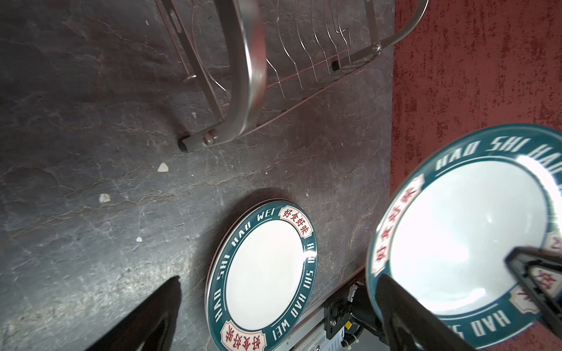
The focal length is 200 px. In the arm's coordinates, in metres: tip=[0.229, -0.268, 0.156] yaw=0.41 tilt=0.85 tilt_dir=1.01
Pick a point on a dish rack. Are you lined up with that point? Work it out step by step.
Dish rack: at (323, 43)
Where the gripper would land if it went straight down: (181, 224)
Gap right in the picture ≈ 0.236 m
Gap up in the picture ≈ 0.259 m
Picture right, in the arm's axes = (cos(yaw), sin(yaw)) = (cos(0.41), sin(0.41)) = (0.917, 0.399)
Picture up, in the arm's axes = (-sin(yaw), cos(yaw)) = (-0.399, 0.917)
Move = gap right * picture right + gap up * picture up = 0.236 * (0.917, 0.399) + 0.259 * (-0.399, 0.917) = (0.113, 0.332) m
Target = tip + move = (0.229, -0.268) + (0.113, 0.332) = (0.342, 0.064) m
Distance to move = sqrt(0.113^2 + 0.332^2) = 0.351 m
Lined up (within 0.02 m)? 0.351 >= 0.02, so no
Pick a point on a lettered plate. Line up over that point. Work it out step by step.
Lettered plate: at (477, 204)
Where the gripper would land if it went straight down: (181, 224)
Gap right in the picture ≈ 0.163 m
Gap up in the picture ≈ 0.025 m
Picture right, in the arm's axes = (cos(yaw), sin(yaw)) = (cos(0.41), sin(0.41)) = (0.917, 0.399)
Picture up, in the arm's axes = (-sin(yaw), cos(yaw)) = (-0.399, 0.917)
Move = gap right * picture right + gap up * picture up = 0.163 * (0.917, 0.399) + 0.025 * (-0.399, 0.917) = (0.139, 0.088) m
Target = tip + move = (0.229, -0.268) + (0.139, 0.088) = (0.368, -0.180) m
Distance to move = sqrt(0.139^2 + 0.088^2) = 0.165 m
Lined up already (within 0.02 m)? 0.165 >= 0.02, so no
